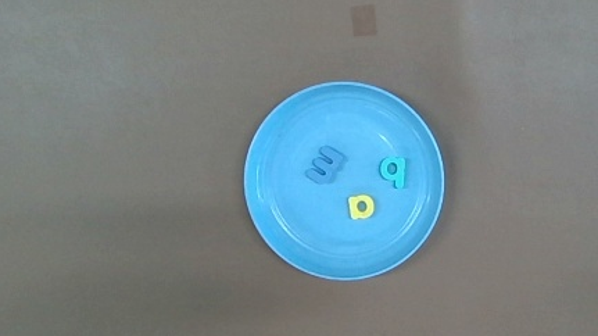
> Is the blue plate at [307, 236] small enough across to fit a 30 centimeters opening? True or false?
true
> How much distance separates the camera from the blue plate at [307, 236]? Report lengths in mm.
Roughly 555 millimeters from the viewpoint.
